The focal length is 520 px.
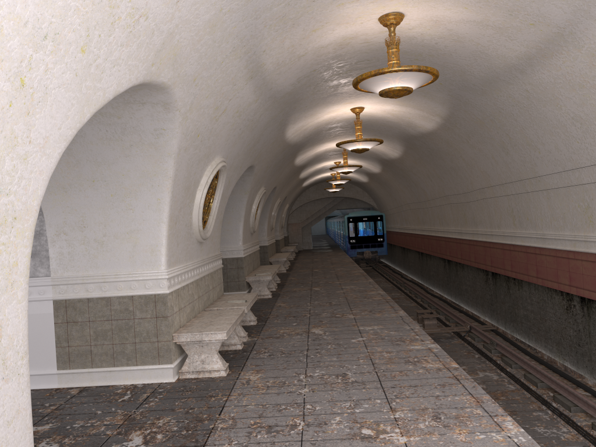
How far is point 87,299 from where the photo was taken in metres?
5.71

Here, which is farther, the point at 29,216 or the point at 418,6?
the point at 418,6

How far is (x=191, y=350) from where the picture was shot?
5.81 m

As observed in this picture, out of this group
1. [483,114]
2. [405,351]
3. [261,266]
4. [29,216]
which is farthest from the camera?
[261,266]

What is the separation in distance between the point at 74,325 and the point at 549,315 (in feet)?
25.2

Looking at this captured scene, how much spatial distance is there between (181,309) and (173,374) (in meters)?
0.80

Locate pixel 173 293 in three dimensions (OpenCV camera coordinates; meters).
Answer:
(-1.42, 0.80, 5.91)

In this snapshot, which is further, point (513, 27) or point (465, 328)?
point (465, 328)

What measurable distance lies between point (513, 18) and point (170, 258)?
4637 mm

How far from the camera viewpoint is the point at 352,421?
13.9 feet

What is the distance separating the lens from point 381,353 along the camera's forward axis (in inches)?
249

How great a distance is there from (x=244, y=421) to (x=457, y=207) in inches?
425

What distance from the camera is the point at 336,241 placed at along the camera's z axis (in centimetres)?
4139

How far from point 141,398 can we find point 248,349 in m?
2.01

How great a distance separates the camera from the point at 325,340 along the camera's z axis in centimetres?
717

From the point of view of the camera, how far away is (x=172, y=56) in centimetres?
401

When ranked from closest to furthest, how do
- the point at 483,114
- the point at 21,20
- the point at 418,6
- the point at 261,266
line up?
1. the point at 21,20
2. the point at 418,6
3. the point at 483,114
4. the point at 261,266

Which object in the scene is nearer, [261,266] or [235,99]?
[235,99]

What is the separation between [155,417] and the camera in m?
4.62

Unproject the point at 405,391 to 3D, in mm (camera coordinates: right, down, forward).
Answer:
(1018, 1589, 4866)

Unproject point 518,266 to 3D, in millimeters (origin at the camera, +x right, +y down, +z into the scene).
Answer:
(4315, 836, 10084)

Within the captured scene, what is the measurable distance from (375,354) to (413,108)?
231 inches

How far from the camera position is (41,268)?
573cm
